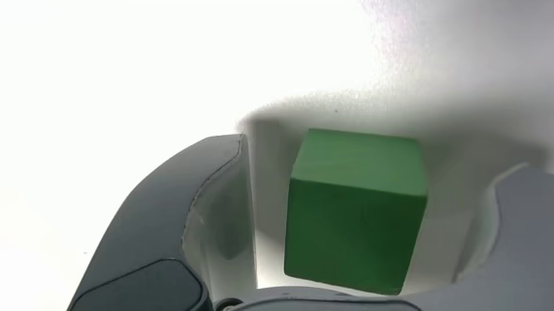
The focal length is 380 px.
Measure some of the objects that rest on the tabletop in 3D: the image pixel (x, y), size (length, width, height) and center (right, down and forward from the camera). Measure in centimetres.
1. green cube: [357, 202], [3.8, 3.5, 4.5], [2.6, 1.6, 13.3] cm

